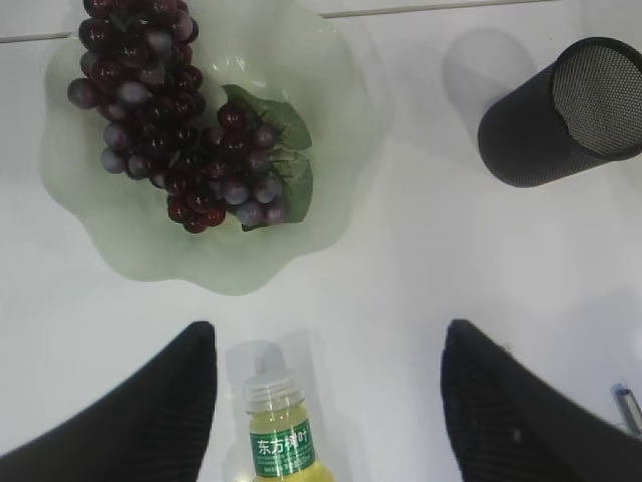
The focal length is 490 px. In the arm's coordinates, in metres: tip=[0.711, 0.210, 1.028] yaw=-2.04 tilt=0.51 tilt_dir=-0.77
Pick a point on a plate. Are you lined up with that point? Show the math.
Plate: at (273, 47)
Spot straight below the gripper: (269, 306)
Offset right in the picture ≈ -0.003 m
Offset up in the picture ≈ 0.191 m
Picture right, in the arm's axes = (cos(yaw), sin(yaw)) = (cos(-2.04), sin(-2.04)) = (-0.452, -0.892)
Picture up, in the arm's axes = (-sin(yaw), cos(yaw)) = (0.892, -0.452)
Move = offset right · picture right + offset up · picture up = -0.003 · (-0.452, -0.892) + 0.191 · (0.892, -0.452) = (0.172, -0.084) m
Target = tip + move = (0.711, 0.210) + (0.172, -0.084) = (0.883, 0.126) m
Distance to move = √(0.172² + (-0.084)²) = 0.191 m
Lined up (within 0.02 m)? 0.191 ≥ 0.02, so no
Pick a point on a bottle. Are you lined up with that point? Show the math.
Bottle: at (284, 454)
Spot straight below the gripper: (269, 306)
Offset right in the picture ≈ 0.009 m
Offset up in the picture ≈ -0.090 m
Picture right, in the arm's axes = (cos(yaw), sin(yaw)) = (cos(-2.04), sin(-2.04)) = (-0.452, -0.892)
Picture up, in the arm's axes = (-sin(yaw), cos(yaw)) = (0.892, -0.452)
Move = offset right · picture right + offset up · picture up = 0.009 · (-0.452, -0.892) + (-0.090) · (0.892, -0.452) = (-0.084, 0.033) m
Target = tip + move = (0.711, 0.210) + (-0.084, 0.033) = (0.627, 0.243) m
Distance to move = √((-0.084)² + 0.033²) = 0.090 m
Lined up (within 0.02 m)? 0.090 ≥ 0.02, so no
